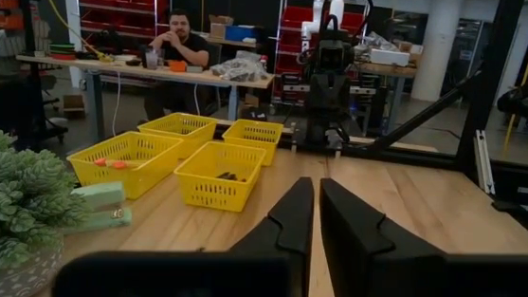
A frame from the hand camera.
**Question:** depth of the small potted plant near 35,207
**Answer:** The camera is separated from the small potted plant near 35,207 by 25.6 centimeters.

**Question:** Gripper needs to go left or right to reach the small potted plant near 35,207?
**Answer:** The small potted plant near 35,207 lies to the gripper's left.

